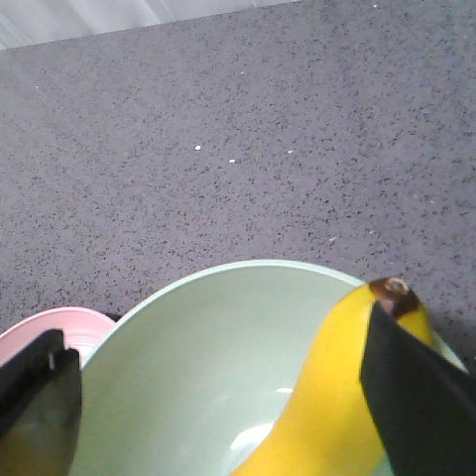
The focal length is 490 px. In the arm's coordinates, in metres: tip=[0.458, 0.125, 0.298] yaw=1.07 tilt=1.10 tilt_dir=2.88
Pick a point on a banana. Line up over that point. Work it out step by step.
Banana: pixel (324, 435)
Going straight down, the gripper lands at: (325, 454)
Gap right in the picture ≈ 0.002 m
Gap up in the picture ≈ 0.005 m
Picture right, in the arm's axes = (cos(yaw), sin(yaw)) = (cos(1.07), sin(1.07)) = (0.480, 0.877)
Picture up, in the arm's axes = (-sin(yaw), cos(yaw)) = (-0.877, 0.480)
Move = gap right × picture right + gap up × picture up = 0.002 × (0.480, 0.877) + 0.005 × (-0.877, 0.480) = (-0.003, 0.004) m
Goal = tip + move = (0.458, 0.125) + (-0.003, 0.004) = (0.455, 0.129) m
Length of the move = √((-0.003)² + 0.004²) = 0.005 m
Lined up already (within 0.02 m)? 0.005 < 0.02, so yes
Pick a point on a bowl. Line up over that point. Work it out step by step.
Bowl: pixel (187, 384)
Going straight down, the gripper lands at: (325, 454)
Gap right in the picture ≈ -0.085 m
Gap up in the picture ≈ 0.059 m
Picture right, in the arm's axes = (cos(yaw), sin(yaw)) = (cos(1.07), sin(1.07)) = (0.480, 0.877)
Picture up, in the arm's axes = (-sin(yaw), cos(yaw)) = (-0.877, 0.480)
Move = gap right × picture right + gap up × picture up = -0.085 × (0.480, 0.877) + 0.059 × (-0.877, 0.480) = (-0.093, -0.046) m
Goal = tip + move = (0.458, 0.125) + (-0.093, -0.046) = (0.365, 0.079) m
Length of the move = √((-0.093)² + (-0.046)²) = 0.104 m
Lined up already (within 0.02 m)? 0.104 ≥ 0.02, so no
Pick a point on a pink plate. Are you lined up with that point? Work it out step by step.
Pink plate: pixel (84, 326)
Going straight down, the gripper lands at: (325, 454)
Gap right in the picture ≈ -0.180 m
Gap up in the picture ≈ 0.125 m
Picture right, in the arm's axes = (cos(yaw), sin(yaw)) = (cos(1.07), sin(1.07)) = (0.480, 0.877)
Picture up, in the arm's axes = (-sin(yaw), cos(yaw)) = (-0.877, 0.480)
Move = gap right × picture right + gap up × picture up = -0.180 × (0.480, 0.877) + 0.125 × (-0.877, 0.480) = (-0.196, -0.098) m
Goal = tip + move = (0.458, 0.125) + (-0.196, -0.098) = (0.262, 0.027) m
Length of the move = √((-0.196)² + (-0.098)²) = 0.219 m
Lined up (within 0.02 m)? 0.219 ≥ 0.02, so no
